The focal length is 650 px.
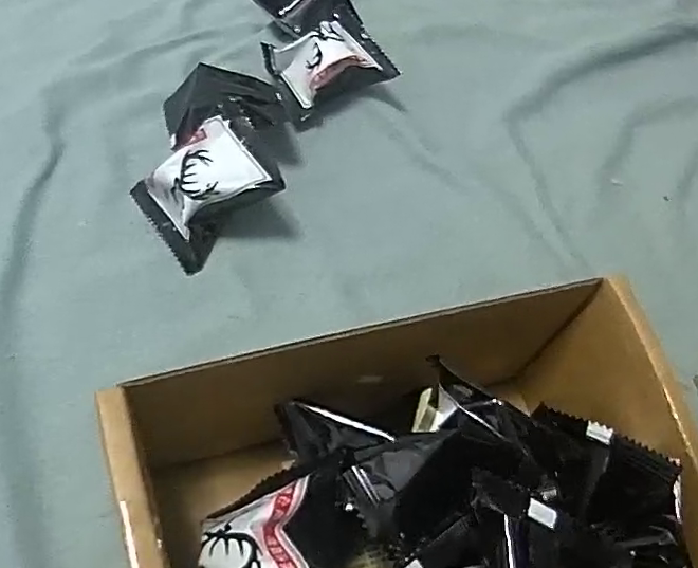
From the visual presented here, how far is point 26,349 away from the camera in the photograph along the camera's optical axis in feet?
0.818

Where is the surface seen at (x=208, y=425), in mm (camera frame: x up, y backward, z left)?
(-47, -209, 46)

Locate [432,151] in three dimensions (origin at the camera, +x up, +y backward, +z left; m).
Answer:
(0.071, -0.346, -0.046)

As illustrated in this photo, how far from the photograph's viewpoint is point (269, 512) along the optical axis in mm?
174

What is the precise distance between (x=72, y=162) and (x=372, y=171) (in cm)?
15.5

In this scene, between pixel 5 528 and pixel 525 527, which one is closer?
pixel 525 527

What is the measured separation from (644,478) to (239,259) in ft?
0.625

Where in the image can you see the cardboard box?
(159, 525)

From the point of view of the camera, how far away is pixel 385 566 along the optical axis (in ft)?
0.576

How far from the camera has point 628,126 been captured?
1.275 ft

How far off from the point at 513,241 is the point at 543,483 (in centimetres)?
16.0

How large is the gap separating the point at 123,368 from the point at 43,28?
0.280 metres

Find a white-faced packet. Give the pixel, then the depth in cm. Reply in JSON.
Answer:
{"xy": [207, 184], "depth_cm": 28.4}

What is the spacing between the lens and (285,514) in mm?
173

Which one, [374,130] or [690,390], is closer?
[690,390]

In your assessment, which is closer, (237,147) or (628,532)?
(628,532)

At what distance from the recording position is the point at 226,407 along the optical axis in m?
0.202

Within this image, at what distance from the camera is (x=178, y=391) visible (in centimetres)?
18.6

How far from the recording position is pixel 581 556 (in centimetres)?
15.9
